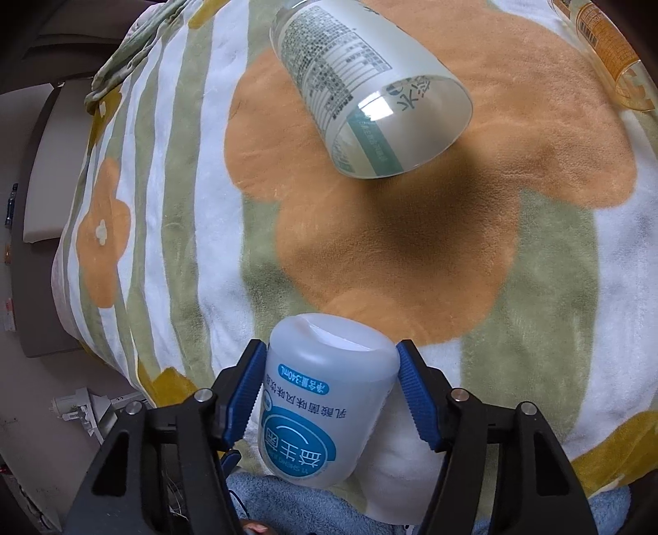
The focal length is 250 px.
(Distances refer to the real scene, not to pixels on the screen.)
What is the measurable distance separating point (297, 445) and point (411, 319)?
80 millimetres

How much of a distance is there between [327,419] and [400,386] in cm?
5.3

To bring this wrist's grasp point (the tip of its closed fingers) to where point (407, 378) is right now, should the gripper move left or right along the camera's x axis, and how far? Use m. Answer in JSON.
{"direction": "right", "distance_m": 0.031}

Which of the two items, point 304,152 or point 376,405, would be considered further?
point 304,152

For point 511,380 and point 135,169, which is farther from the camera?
point 135,169

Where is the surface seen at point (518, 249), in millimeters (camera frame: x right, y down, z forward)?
(82, -14, 87)

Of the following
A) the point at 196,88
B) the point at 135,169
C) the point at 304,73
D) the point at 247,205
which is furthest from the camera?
the point at 135,169

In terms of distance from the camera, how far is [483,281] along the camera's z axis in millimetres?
98

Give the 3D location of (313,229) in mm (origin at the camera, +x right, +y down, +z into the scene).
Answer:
(-9, -29, 141)

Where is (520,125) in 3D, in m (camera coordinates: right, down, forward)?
(0.087, -0.071, 0.073)

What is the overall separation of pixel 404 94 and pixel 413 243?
80mm

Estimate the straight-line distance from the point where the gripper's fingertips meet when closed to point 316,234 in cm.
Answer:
6.4

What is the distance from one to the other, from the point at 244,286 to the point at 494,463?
0.201 metres

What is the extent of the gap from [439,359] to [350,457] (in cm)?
6.4

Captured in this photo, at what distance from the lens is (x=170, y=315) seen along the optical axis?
23.9 cm

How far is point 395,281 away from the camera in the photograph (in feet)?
0.401

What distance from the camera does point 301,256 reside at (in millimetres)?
147

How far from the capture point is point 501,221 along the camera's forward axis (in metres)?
0.090

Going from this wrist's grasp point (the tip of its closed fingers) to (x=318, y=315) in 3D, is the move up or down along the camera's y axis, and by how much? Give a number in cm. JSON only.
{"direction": "up", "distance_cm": 2.1}

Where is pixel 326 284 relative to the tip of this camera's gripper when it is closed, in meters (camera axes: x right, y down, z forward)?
(-0.003, -0.035, 0.014)

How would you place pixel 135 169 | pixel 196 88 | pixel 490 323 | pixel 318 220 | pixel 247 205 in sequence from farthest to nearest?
pixel 135 169
pixel 196 88
pixel 247 205
pixel 318 220
pixel 490 323

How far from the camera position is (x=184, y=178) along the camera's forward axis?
0.211 m

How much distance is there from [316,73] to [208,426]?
0.412 ft

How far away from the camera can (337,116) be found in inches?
2.67

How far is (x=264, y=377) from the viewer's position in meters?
0.103

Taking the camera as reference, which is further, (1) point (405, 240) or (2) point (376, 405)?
(1) point (405, 240)

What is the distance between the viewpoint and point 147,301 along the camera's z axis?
0.880 feet
